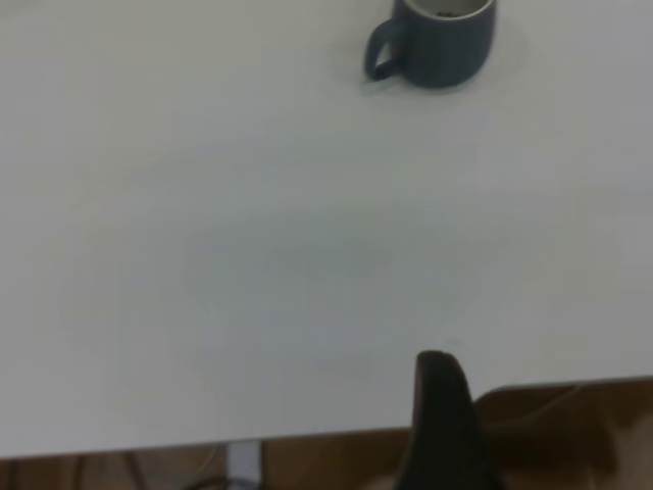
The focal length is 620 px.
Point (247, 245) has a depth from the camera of 52.2 centimetres.
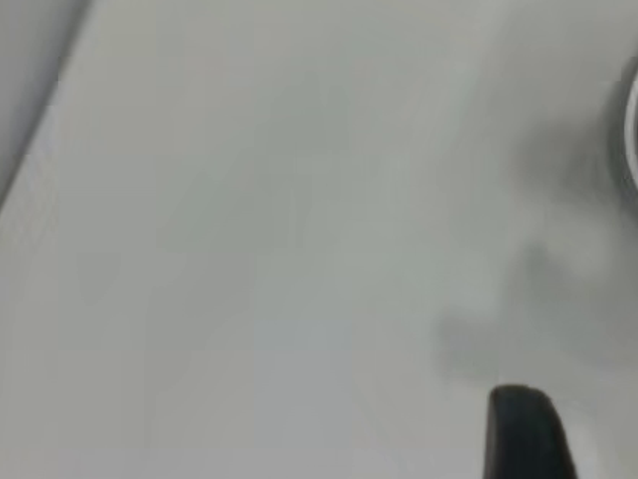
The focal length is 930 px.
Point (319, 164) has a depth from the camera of 39.5 centimetres.
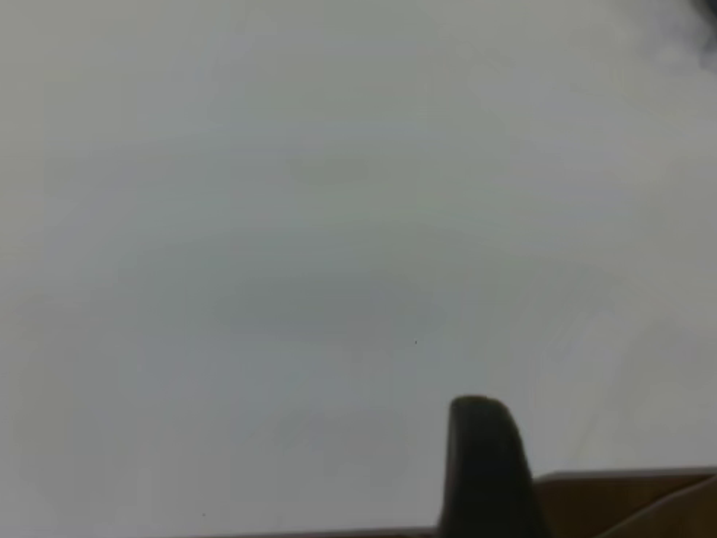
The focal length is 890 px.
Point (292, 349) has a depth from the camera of 48.9 centimetres.
